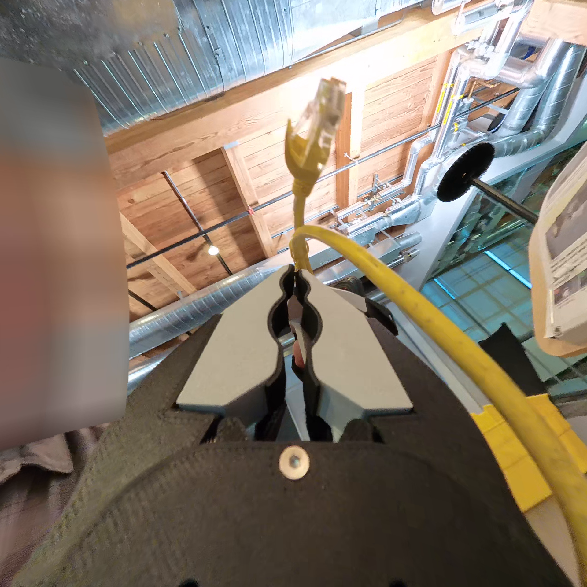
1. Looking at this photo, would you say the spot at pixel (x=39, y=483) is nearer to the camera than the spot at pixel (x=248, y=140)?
yes
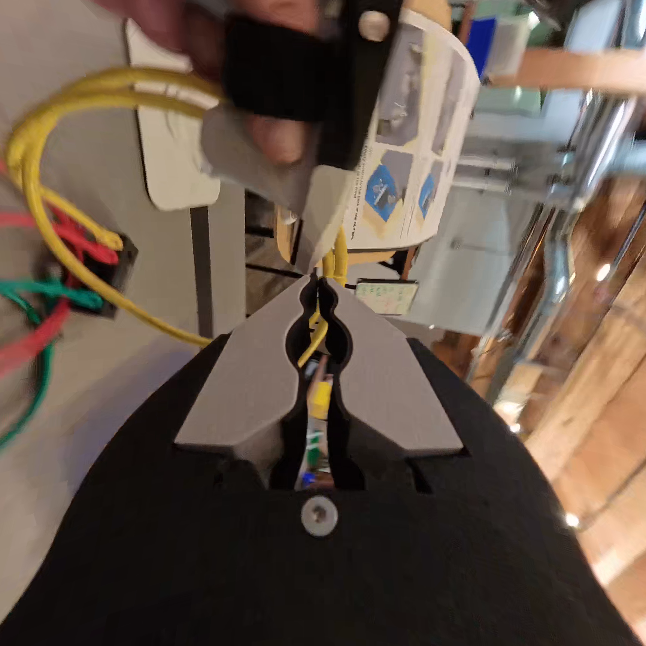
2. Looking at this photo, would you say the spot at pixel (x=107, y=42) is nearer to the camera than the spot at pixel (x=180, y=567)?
no
